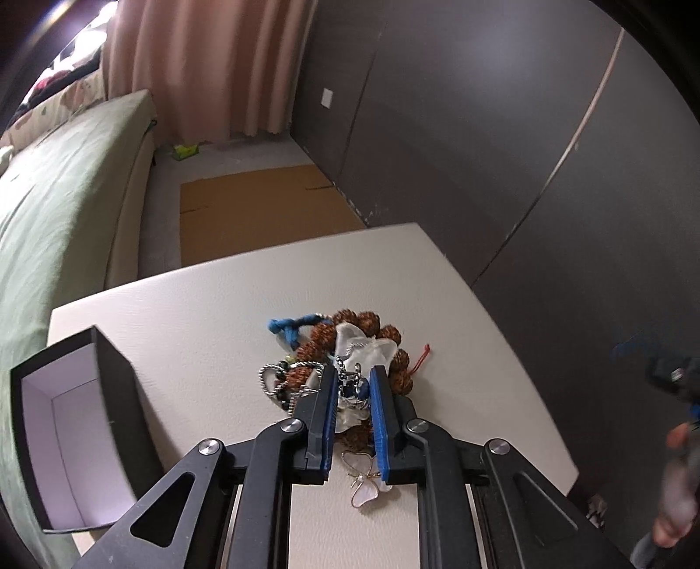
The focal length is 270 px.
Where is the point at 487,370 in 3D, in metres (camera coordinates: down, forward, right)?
(0.061, 0.222, 0.125)

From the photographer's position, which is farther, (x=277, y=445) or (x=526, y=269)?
(x=526, y=269)

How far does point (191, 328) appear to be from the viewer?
7.24 inches

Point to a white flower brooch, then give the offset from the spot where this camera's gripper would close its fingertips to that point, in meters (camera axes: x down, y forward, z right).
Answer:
(365, 479), offset (0.081, 0.020, 0.009)

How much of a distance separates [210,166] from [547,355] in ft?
4.920

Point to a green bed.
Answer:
[57, 197]

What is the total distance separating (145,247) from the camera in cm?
71.6

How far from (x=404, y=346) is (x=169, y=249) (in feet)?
2.831

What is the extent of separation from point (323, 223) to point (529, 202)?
703 mm

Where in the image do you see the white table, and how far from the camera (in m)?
[210,315], 0.194 m

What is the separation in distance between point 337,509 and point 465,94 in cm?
77.8

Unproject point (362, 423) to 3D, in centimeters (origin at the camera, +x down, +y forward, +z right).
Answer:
(7.4, 15.6, 0.6)

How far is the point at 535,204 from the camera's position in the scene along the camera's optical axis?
17.29 inches

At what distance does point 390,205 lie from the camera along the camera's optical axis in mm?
853

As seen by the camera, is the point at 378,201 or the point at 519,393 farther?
the point at 378,201

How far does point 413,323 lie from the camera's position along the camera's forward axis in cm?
23.5

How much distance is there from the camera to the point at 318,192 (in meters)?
1.076

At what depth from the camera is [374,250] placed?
0.277 metres

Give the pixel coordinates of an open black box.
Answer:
(66, 429)

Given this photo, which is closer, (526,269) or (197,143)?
(526,269)

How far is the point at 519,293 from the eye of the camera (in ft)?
1.764
